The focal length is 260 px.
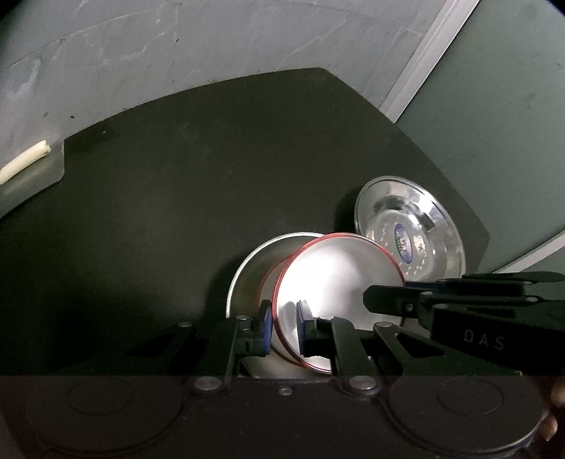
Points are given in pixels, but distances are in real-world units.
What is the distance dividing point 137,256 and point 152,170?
95mm

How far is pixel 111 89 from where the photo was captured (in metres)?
0.24

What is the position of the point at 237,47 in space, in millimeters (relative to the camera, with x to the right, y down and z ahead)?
(-73, -302, 321)

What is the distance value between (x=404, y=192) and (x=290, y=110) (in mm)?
196

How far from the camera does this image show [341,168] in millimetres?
307

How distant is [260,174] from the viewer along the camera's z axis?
0.27 metres

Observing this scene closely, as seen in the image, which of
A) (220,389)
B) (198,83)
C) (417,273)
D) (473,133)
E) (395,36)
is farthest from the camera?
(473,133)

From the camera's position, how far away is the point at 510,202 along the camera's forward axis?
651 millimetres

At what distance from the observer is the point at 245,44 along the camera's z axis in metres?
0.32

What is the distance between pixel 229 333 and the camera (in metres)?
0.09

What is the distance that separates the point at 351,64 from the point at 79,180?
61.5 cm

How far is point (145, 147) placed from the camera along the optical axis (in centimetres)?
24.5

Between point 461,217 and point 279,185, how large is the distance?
0.955ft

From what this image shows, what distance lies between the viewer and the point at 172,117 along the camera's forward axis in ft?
0.91

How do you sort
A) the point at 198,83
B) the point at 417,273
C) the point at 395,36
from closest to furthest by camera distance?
the point at 417,273 < the point at 198,83 < the point at 395,36

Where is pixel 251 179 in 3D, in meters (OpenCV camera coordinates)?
(-0.033, -0.065, 0.261)

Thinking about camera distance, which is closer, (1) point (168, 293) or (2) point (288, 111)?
(1) point (168, 293)

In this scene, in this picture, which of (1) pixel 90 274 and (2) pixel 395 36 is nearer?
(1) pixel 90 274

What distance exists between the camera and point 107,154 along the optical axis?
22.8 cm

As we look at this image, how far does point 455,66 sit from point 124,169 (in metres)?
0.93

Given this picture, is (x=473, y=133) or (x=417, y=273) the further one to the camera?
(x=473, y=133)

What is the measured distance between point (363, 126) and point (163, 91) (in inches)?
12.24

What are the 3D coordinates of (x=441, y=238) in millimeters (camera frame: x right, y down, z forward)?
(182, -6, 269)
